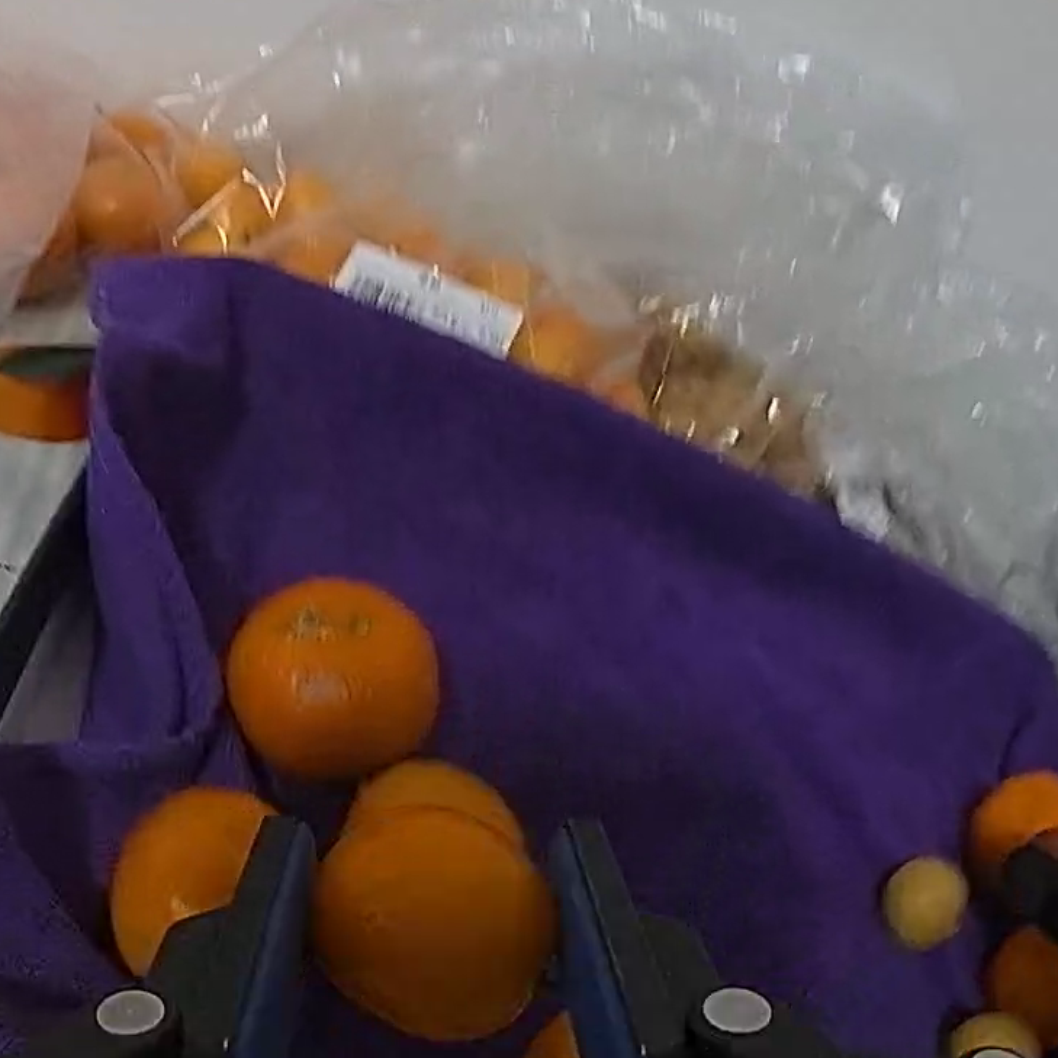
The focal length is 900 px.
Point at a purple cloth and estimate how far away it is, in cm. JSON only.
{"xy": [778, 711], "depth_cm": 24.8}
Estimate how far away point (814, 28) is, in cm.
28.3
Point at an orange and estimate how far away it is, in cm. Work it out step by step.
Location: (335, 685)
Edges: (240, 726), (426, 632)
Apparent span = √((426 − 240)² + (726 − 632)²) = 208 px
True span ≈ 4.0 cm
Depth = focal length × true span / apparent span = 900 × 4.0 / 208 = 17.3 cm
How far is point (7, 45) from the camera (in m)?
0.27
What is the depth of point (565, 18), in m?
0.24
